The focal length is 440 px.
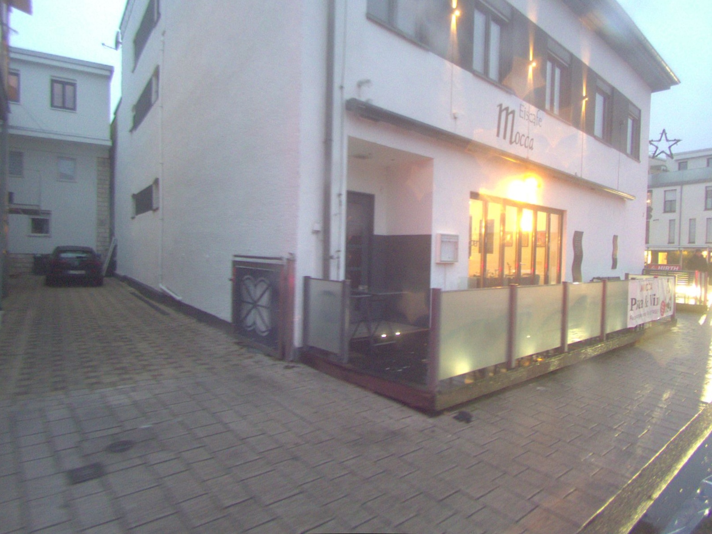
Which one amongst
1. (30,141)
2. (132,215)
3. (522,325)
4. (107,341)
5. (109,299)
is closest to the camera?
(522,325)

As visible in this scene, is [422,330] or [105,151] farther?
[105,151]

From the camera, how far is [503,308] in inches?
187

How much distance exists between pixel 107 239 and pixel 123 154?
5111 mm

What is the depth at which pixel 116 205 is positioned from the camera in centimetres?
2155

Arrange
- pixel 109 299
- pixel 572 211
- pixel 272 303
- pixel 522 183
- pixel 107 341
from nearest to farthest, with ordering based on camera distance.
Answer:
pixel 272 303 → pixel 107 341 → pixel 522 183 → pixel 572 211 → pixel 109 299

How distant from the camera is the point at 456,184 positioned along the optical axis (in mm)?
7739

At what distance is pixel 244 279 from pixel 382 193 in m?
2.94

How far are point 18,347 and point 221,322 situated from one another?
2.95 meters

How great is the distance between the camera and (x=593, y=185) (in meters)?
12.0

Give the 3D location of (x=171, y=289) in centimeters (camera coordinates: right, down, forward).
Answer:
(-476, 54, 1151)

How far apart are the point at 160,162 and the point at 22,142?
12890 millimetres

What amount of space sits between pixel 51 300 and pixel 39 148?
12587 millimetres

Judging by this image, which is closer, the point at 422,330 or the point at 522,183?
the point at 422,330

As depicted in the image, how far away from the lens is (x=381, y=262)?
809cm

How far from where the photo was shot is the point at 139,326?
8.29 meters

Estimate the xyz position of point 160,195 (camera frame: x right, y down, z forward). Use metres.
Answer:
(-5.41, -1.92, 12.30)

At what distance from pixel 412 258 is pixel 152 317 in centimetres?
572

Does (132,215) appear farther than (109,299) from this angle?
Yes

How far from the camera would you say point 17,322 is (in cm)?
818

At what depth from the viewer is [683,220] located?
45407 millimetres

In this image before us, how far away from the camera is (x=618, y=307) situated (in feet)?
24.9

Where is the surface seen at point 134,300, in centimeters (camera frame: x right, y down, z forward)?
(-629, 92, 1264)
